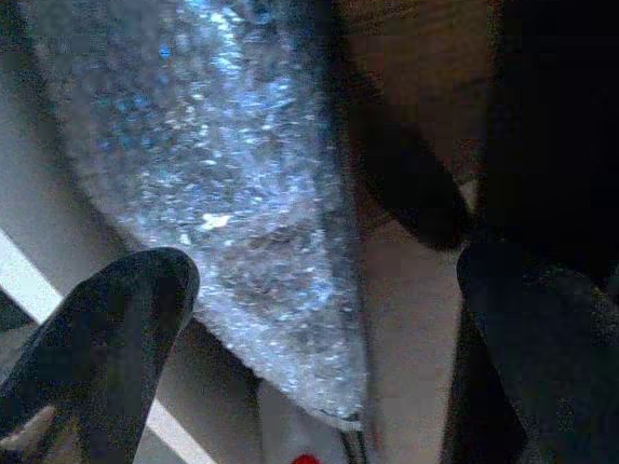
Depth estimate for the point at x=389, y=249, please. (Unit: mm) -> Approximately 100 millimetres.
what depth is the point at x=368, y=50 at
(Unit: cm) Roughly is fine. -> Looks like 7 centimetres.
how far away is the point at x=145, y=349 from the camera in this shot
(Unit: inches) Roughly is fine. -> It's roughly 3 inches from the lens.
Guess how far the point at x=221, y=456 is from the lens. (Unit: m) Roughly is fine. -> Approximately 0.36 metres.
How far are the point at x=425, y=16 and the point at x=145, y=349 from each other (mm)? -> Approximately 71 millimetres.
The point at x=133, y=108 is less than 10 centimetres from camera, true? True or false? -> False.
